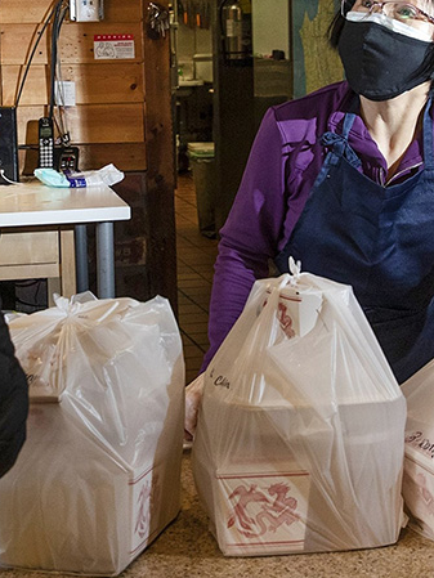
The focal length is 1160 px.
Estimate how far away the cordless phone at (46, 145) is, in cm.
521.9
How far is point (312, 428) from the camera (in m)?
1.445
